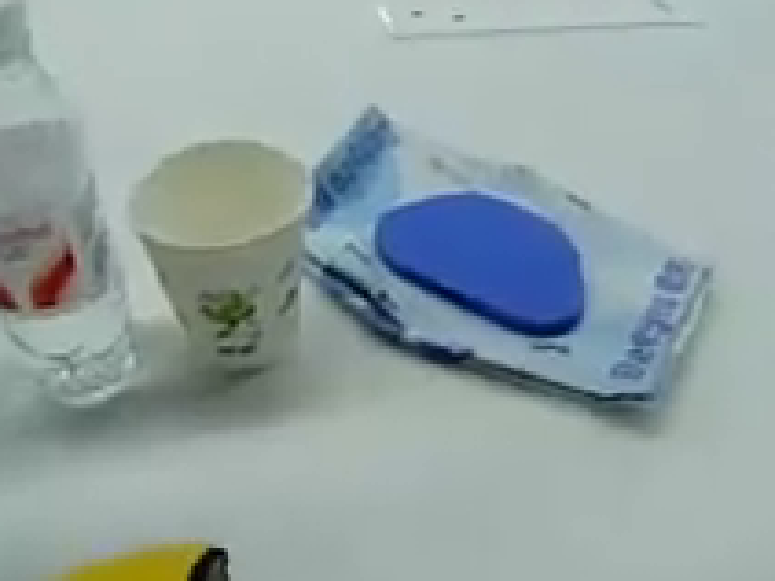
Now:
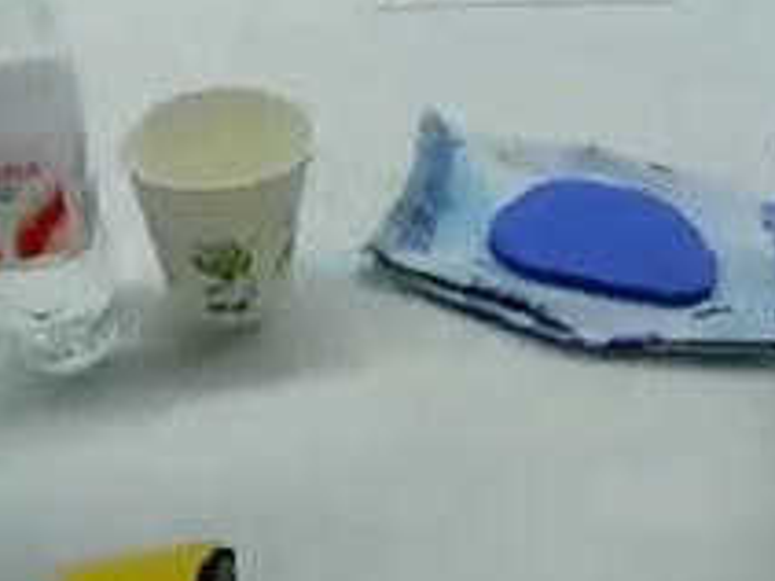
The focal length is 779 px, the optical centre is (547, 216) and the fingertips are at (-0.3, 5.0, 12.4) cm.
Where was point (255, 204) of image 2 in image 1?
[253, 259]
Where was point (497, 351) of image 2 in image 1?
[502, 394]
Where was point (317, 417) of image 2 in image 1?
[326, 451]
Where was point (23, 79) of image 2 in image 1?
[33, 142]
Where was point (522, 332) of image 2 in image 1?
[527, 377]
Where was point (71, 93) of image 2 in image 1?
[77, 156]
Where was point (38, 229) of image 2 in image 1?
[51, 284]
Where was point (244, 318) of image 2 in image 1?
[251, 359]
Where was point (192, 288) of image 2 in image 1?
[201, 332]
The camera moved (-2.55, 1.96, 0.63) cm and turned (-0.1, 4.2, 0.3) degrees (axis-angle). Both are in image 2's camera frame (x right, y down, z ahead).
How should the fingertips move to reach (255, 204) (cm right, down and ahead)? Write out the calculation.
Same point in image 1: (253, 259)
Lens distortion: small
With the camera's turn undone = (253, 259) rotated by (0.1, -4.2, -0.3) degrees = (186, 261)
Disparity in x = 186 − 255 = -69 px
Pixels from centre = 186 − 547 = -361 px
Depth = (focal length × move right − pixels from centre × move ahead) ÷ disparity = (779 × (-2.55) − (-361) × 0.63) ÷ (-69) = (-1986.45 − (-227.43)) ÷ (-69) = -1759.02 ÷ (-69) = 25.5 cm
Right of the camera ≈ -10.1 cm
Down from the camera ≈ -0.4 cm
From the fingertips = (right, down, depth) − fingertips = (-10.1, -0.4, 25.5) − (-0.3, 5.0, 12.4) = (-9.8, -5.4, 13.1) cm
Between the fingers? no
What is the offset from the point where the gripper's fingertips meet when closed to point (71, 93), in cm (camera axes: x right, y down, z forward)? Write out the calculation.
Same point in image 1: (77, 156)
Lens distortion: large, but it has little effect on this depth
With the camera's turn undone = (77, 156) rotated by (0.1, -4.2, -0.3) degrees = (-5, 154)
Disparity in x = -5 − 71 = -76 px
Pixels from centre = -5 − 547 = -552 px
Depth = (focal length × move right − pixels from centre × move ahead) ÷ disparity = (779 × (-2.55) − (-552) × 0.63) ÷ (-76) = (-1986.45 − (-347.76)) ÷ (-76) = -1638.69 ÷ (-76) = 21.6 cm
Right of the camera ≈ -15.4 cm
Down from the camera ≈ -4.0 cm
From the fingertips = (right, down, depth) − fingertips = (-15.4, -4.0, 21.6) − (-0.3, 5.0, 12.4) = (-15.1, -9.0, 9.2) cm
Between the fingers? no
